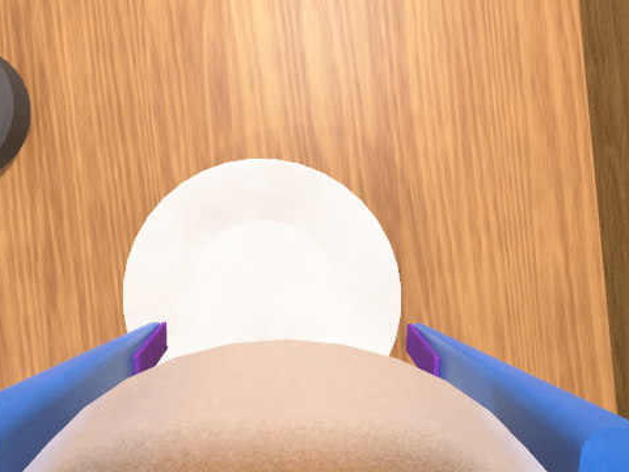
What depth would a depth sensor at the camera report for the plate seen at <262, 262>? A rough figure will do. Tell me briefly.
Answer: 27 centimetres from the camera.
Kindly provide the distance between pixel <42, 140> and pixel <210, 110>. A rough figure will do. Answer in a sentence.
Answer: My estimate is 12 centimetres.
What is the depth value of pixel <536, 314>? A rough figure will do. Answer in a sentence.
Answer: The camera is 28 centimetres from pixel <536, 314>.
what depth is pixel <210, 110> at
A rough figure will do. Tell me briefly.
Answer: Looks like 27 centimetres.
